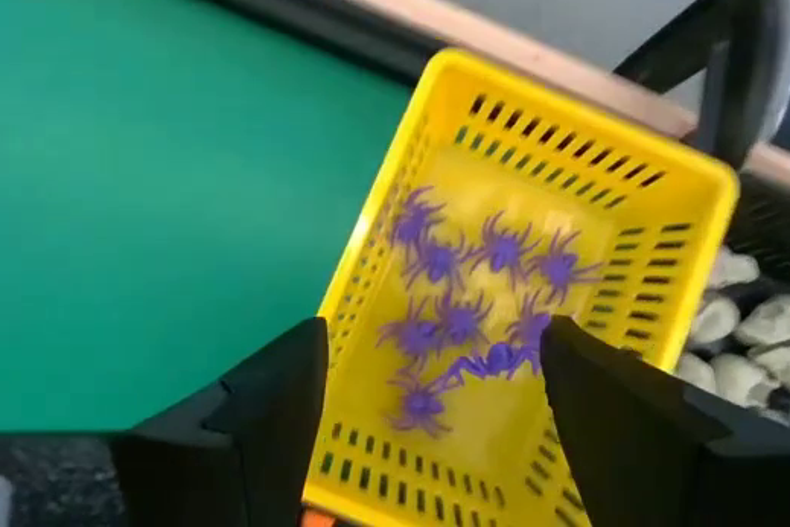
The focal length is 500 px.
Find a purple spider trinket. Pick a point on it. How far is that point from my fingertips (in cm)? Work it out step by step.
Where the fingertips would meet: at (440, 338), depth ~ 10.9 cm
Purple spider trinket: at (419, 217), depth ~ 20.6 cm
Forward = object depth - fingertip depth = 20.6 - 10.9 = 9.7 cm
Right of the fingertips ~ 0.1 cm
Down from the fingertips ~ -3.4 cm
Distance = sqrt(forward**2 + right**2 + down**2) = sqrt(9.7**2 + 0.1**2 + (-3.4)**2) = 10.3 cm
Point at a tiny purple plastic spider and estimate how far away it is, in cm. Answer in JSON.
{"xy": [557, 262], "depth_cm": 21.0}
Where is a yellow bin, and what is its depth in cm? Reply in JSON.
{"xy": [519, 153], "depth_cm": 19.5}
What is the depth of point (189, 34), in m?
0.232
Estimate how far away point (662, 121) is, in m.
0.214
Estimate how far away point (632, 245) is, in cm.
19.8
